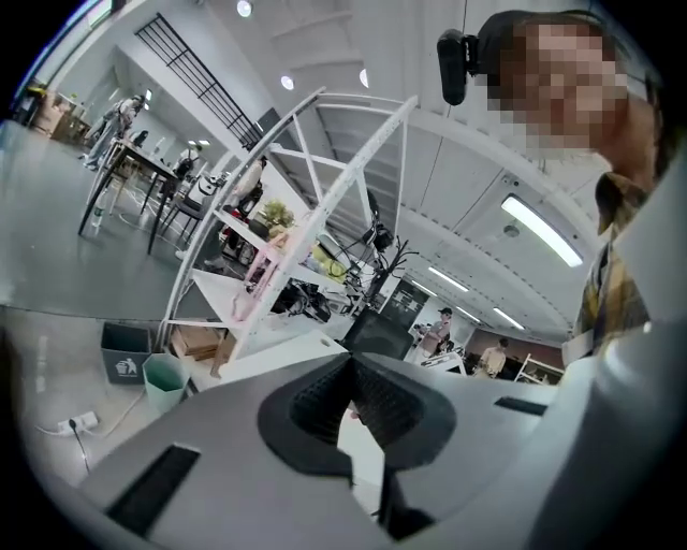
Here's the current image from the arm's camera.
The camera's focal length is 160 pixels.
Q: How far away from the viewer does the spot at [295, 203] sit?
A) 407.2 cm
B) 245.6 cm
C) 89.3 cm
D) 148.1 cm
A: A
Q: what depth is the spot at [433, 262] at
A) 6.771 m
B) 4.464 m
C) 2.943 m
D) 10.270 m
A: B
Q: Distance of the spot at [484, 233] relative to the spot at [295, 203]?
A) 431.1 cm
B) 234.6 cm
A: A
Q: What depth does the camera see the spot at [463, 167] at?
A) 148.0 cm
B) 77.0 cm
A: A
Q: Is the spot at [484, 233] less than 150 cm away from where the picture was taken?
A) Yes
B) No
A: B
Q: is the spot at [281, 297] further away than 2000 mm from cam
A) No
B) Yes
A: A
